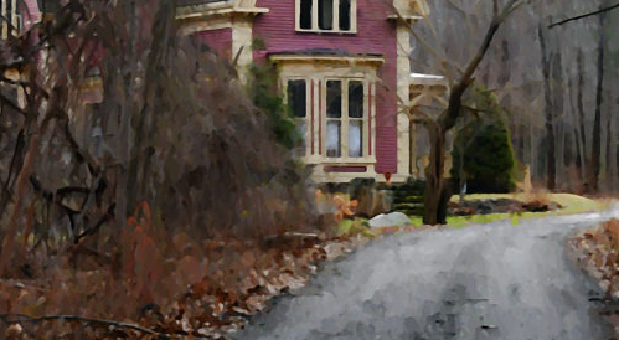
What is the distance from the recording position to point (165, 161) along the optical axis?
19.9m

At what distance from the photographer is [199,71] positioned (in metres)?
22.2

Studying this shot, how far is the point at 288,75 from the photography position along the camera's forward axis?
3358 cm

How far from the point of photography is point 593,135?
52.2m

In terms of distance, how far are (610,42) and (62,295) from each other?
4629 cm

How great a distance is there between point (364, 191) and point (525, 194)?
8610 mm

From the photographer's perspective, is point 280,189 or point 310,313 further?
point 280,189

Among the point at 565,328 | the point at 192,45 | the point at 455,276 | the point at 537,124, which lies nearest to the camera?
the point at 565,328

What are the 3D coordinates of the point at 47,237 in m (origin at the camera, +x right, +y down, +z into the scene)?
(-2.79, 0.72, 14.48)

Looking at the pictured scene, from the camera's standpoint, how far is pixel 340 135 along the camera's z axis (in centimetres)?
3451

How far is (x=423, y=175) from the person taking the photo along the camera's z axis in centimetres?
3765

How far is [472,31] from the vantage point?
50706 mm

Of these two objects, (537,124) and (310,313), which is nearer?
(310,313)

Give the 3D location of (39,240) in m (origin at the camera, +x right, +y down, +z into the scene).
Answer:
(-2.87, 0.74, 14.41)

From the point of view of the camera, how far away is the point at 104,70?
54.6 feet

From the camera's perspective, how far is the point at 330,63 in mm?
34126

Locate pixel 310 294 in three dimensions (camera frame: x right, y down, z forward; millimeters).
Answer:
(16, 1553, 16921)

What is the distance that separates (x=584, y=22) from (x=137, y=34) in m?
43.0

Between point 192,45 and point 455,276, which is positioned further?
point 192,45

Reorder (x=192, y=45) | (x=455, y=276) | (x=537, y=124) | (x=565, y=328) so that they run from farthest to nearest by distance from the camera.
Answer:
(x=537, y=124) > (x=192, y=45) > (x=455, y=276) > (x=565, y=328)

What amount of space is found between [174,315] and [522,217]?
66.4 ft

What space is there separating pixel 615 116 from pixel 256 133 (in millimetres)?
37210

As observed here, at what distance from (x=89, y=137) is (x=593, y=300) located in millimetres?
7302
